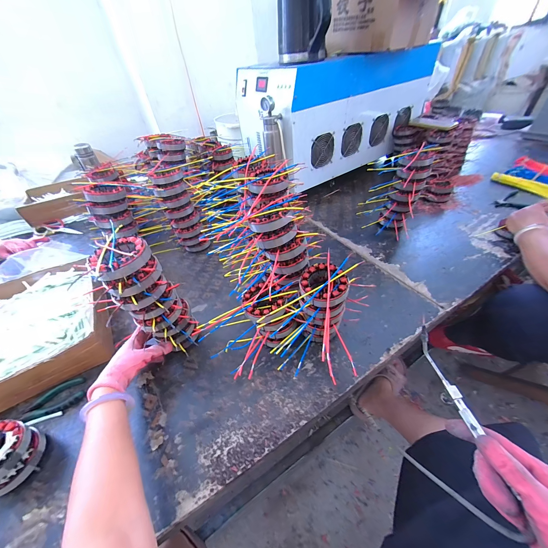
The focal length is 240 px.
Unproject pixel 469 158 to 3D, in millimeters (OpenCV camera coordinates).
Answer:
(852, -504, 1039)

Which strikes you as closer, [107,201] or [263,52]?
[107,201]

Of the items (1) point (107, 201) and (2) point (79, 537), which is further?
(1) point (107, 201)

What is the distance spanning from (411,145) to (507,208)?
437 millimetres

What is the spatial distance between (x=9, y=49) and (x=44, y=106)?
0.235m

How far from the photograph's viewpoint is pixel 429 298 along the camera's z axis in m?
0.567

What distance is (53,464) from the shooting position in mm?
394

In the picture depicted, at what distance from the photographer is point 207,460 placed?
0.381m

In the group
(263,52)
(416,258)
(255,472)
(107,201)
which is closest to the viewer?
(107,201)

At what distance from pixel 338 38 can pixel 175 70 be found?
0.869 metres

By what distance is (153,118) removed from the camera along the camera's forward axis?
1.276 metres

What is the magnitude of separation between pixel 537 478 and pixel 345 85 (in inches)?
40.61

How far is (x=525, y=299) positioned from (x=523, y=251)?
150mm

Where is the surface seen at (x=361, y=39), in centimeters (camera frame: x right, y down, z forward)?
(28.0, -74.8, 75.8)

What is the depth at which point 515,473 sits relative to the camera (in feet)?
0.746

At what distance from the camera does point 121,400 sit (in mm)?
366

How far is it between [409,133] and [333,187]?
1.183 feet

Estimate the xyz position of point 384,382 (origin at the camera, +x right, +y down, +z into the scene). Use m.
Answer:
(0.339, 0.332, 0.728)

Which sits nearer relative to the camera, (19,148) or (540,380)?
(540,380)

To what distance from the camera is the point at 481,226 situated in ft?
2.402

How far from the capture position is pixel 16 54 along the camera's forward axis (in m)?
1.214

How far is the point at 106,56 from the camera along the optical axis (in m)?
1.371

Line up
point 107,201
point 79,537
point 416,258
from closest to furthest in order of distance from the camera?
point 79,537
point 107,201
point 416,258
